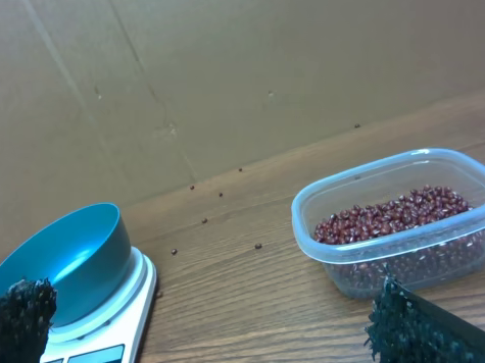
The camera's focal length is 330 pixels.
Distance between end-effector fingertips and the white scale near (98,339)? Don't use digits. Thirty-one centimetres
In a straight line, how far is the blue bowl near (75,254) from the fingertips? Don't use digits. Forty-two centimetres
